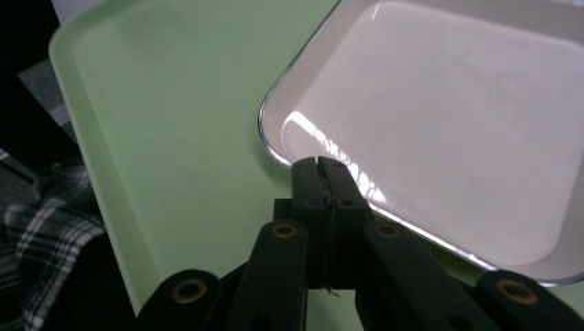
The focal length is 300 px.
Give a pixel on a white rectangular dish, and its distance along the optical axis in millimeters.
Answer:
(446, 130), 154 millimeters

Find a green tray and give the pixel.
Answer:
(171, 117)

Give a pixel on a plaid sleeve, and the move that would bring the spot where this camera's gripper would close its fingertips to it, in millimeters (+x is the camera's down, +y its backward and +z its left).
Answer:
(42,228), offset (34, -79, 170)

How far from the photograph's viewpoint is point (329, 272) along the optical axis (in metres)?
0.075

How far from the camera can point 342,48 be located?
0.190 metres

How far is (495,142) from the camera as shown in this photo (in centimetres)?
14.7

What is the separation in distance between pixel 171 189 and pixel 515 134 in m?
0.181

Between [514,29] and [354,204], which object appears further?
[514,29]

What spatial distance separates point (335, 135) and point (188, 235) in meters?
0.094

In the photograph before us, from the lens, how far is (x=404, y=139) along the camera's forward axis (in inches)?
6.15

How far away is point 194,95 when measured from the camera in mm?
193

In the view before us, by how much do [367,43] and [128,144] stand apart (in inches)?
6.35

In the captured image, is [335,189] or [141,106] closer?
[335,189]

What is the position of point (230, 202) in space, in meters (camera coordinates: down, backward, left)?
(0.019, -0.158, 0.032)

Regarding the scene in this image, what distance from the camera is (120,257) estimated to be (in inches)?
5.69

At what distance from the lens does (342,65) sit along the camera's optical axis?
18.4 centimetres

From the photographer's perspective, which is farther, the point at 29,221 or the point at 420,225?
the point at 29,221

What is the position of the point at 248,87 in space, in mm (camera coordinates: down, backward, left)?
(-49, -189, 27)

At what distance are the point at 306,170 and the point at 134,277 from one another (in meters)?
0.105

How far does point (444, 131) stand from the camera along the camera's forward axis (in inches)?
6.07
